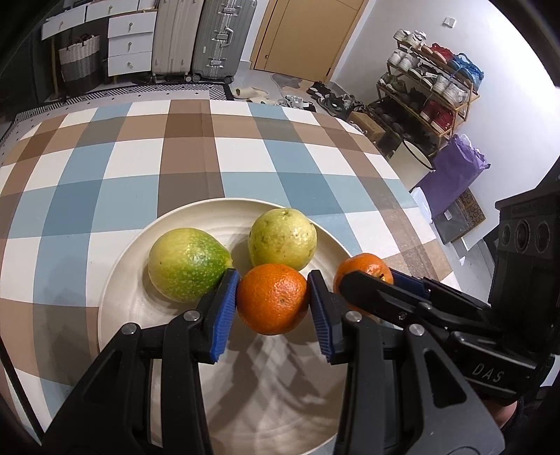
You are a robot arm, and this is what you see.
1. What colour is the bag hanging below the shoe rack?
Purple
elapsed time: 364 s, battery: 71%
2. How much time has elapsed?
364 s
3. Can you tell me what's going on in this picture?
A black gripper is holding a round orange fruit over a plate with other fruit on a checked tablecloth, with a room in the background.
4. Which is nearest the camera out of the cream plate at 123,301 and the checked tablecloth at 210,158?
cream plate
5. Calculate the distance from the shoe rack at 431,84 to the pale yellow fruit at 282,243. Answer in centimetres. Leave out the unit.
173.0
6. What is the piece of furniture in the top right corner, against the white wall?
A shoe rack
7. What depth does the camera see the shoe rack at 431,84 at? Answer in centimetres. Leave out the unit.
101.0
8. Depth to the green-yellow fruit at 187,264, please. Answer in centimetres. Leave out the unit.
12.4
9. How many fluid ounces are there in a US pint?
There are 16 US fluid ounces in a US pint.
